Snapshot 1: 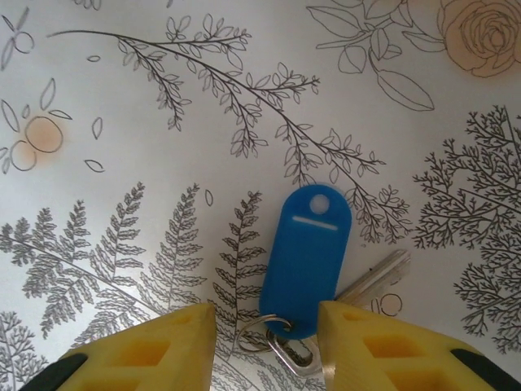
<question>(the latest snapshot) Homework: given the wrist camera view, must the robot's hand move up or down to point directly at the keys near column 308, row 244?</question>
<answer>up</answer>
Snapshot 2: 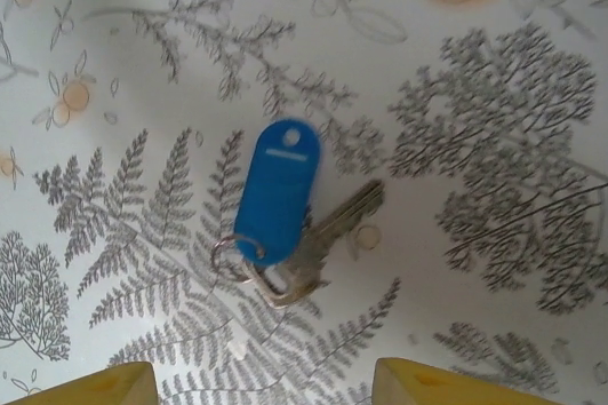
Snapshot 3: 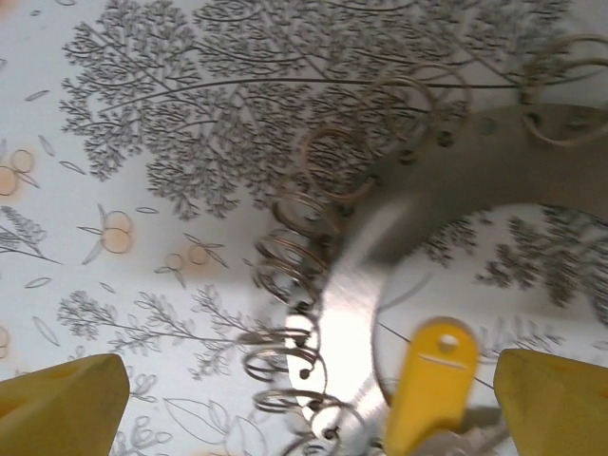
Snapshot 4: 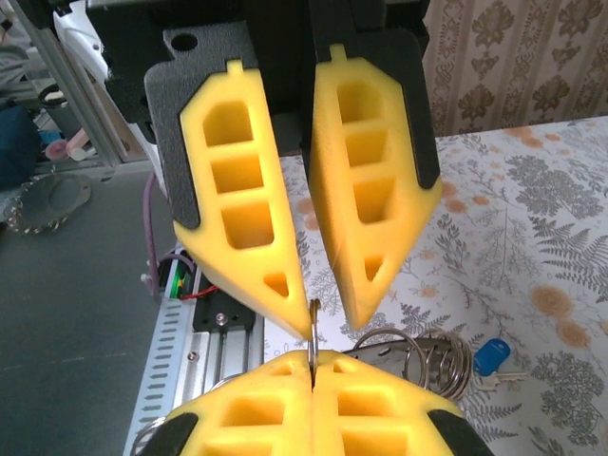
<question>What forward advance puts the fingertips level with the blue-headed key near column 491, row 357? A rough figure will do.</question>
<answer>8 in</answer>
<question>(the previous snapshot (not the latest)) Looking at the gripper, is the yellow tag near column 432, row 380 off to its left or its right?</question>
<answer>right</answer>
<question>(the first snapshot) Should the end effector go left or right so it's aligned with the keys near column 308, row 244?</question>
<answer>right</answer>
